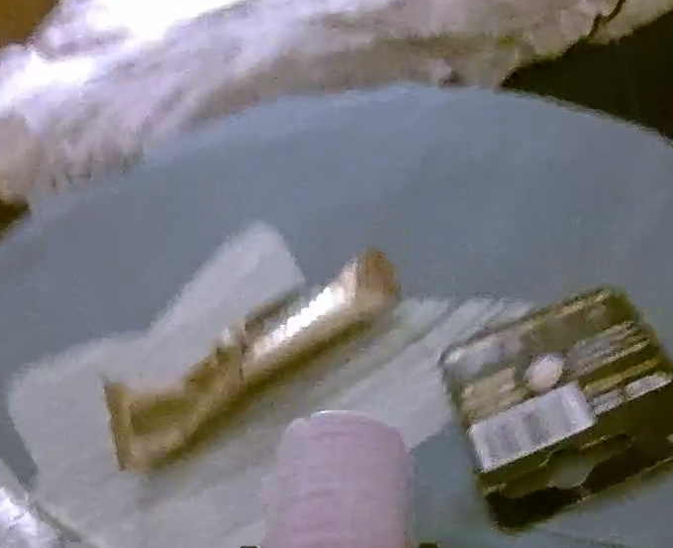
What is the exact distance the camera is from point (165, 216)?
0.33m

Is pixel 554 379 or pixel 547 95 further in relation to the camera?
pixel 547 95

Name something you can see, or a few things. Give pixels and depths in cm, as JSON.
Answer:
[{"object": "black printed card pack", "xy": [581, 403], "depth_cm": 15.5}, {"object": "pale pink ribbed cylinder", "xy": [340, 532], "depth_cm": 10.4}, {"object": "crumpled gold wrapper", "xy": [244, 356], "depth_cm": 20.3}]

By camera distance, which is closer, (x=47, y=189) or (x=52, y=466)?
(x=52, y=466)

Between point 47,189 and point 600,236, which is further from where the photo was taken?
point 47,189

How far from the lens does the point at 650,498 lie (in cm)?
12.7

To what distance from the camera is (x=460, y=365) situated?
0.592ft

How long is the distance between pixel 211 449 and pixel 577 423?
0.373ft

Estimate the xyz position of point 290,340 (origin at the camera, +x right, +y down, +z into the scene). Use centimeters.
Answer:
(-1.5, 2.2, 20.5)

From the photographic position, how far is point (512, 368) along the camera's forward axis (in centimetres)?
17.3

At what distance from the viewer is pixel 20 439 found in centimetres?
23.1

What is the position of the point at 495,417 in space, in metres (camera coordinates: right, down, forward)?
(0.044, 0.038, 0.162)

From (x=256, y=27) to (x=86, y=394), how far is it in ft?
3.75

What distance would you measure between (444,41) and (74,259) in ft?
1.70

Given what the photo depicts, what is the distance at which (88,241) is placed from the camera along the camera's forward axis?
0.35m

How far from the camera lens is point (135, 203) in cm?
35.9

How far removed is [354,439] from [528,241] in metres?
0.12

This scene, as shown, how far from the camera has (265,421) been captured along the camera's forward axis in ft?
0.62
